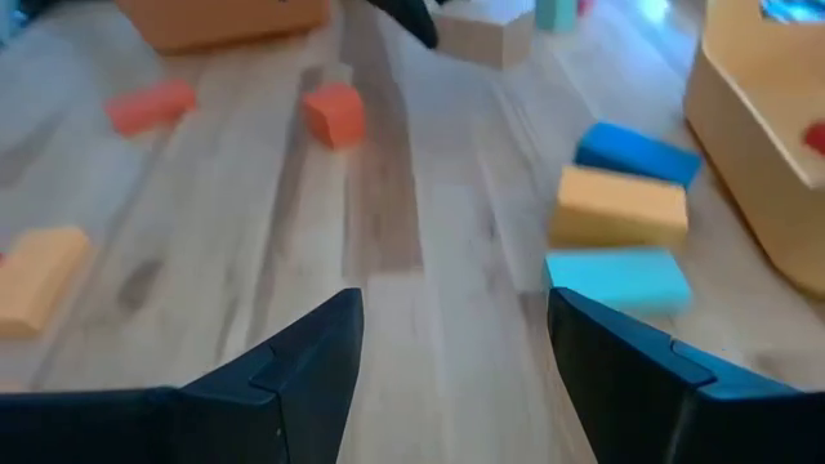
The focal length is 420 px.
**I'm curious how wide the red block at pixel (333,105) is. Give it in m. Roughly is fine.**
Looks like 0.04m.

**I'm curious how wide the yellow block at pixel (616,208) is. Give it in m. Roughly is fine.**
Looks like 0.04m.

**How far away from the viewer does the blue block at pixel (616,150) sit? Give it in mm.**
The blue block at pixel (616,150) sits about 232mm away.

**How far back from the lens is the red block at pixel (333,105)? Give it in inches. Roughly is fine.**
Estimated at 11in.

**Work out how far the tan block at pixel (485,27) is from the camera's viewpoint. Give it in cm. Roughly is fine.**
25cm, roughly.

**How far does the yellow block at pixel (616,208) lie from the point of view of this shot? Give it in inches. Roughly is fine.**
About 8in.

